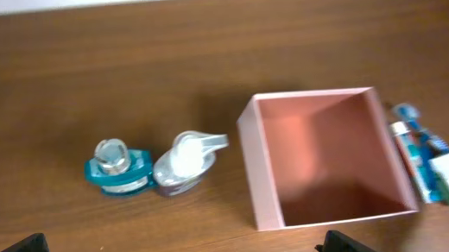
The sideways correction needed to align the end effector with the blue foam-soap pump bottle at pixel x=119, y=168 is 3 in left.
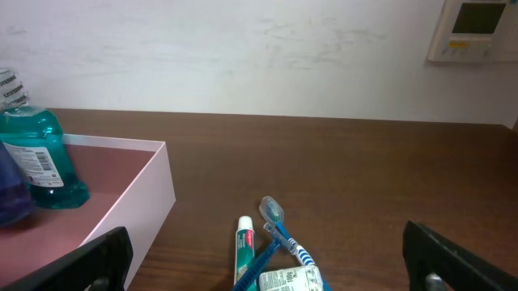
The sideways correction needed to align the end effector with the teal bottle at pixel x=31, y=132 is 10 in left.
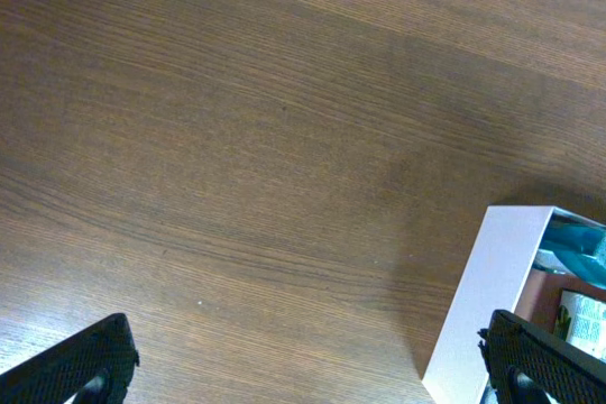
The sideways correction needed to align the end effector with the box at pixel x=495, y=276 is 6 in right.
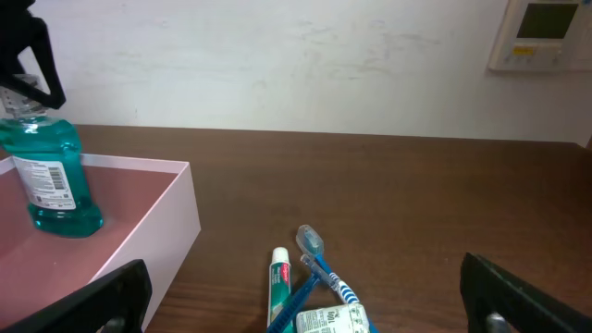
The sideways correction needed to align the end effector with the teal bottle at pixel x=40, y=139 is 9 in left.
